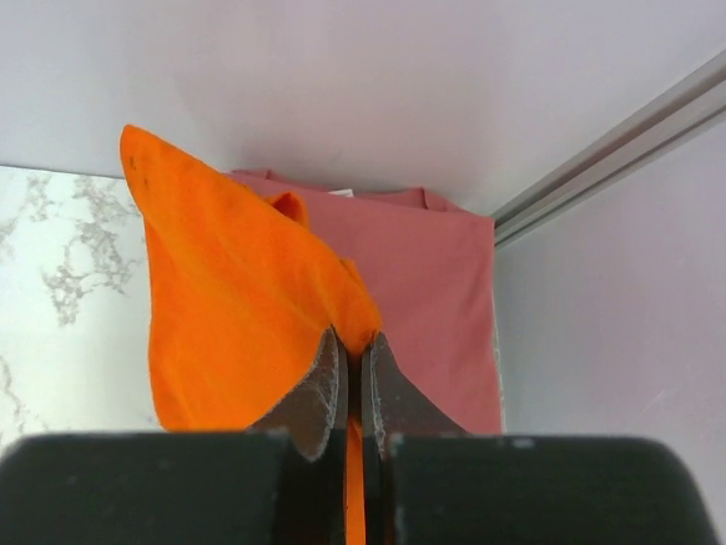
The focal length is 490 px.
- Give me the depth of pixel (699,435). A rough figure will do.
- The z-distance from the camera to pixel (699,435) is 34 cm.
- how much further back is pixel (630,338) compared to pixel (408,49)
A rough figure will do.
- Along the optical axis, pixel (630,338) lies beyond pixel (408,49) by 10 cm.
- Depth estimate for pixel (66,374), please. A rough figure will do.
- Pixel (66,374) appears at a camera distance of 39 cm.
